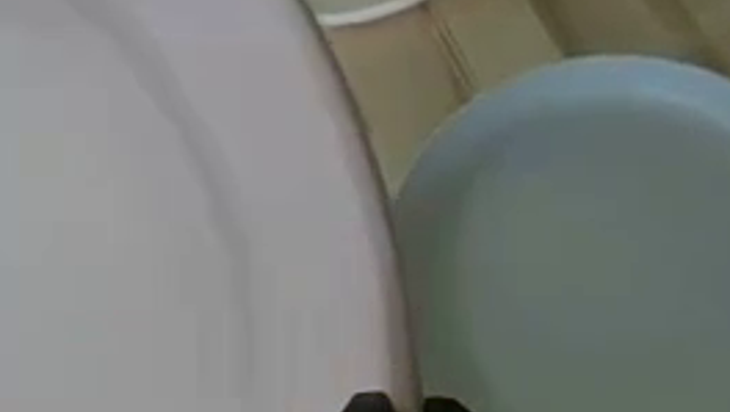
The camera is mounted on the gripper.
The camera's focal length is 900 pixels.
Input: depth check: point <656, 347> vs point <316, 178>, which is farther
Output: point <656, 347>
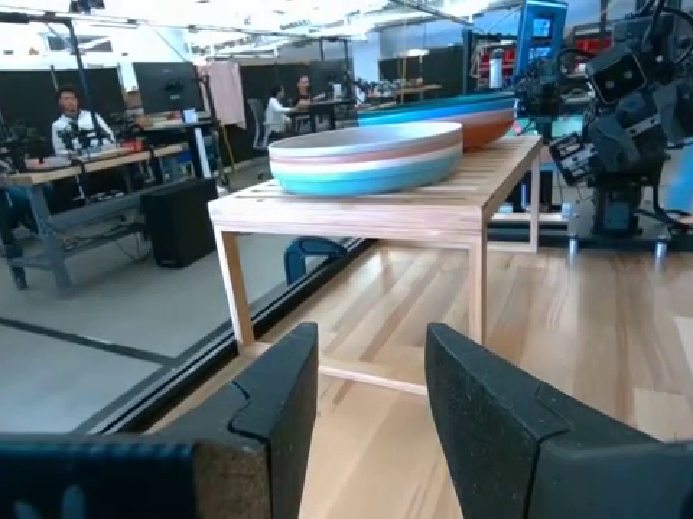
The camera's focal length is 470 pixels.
Input: depth check: point <186, 476> vs point <335, 28>, which is farther
Output: point <335, 28>
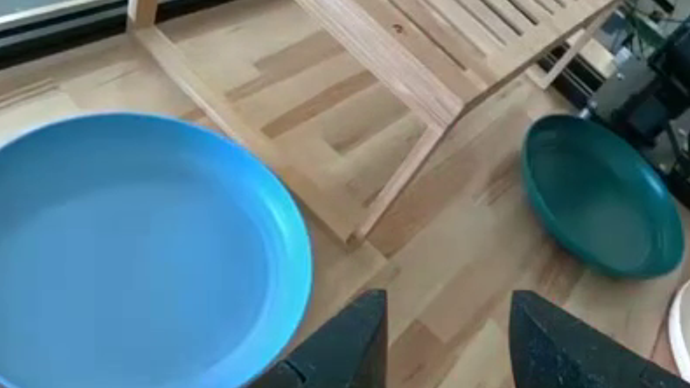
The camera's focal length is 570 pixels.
Input: depth check: point <329, 331> vs point <107, 156>, which is farther
Output: point <107, 156>
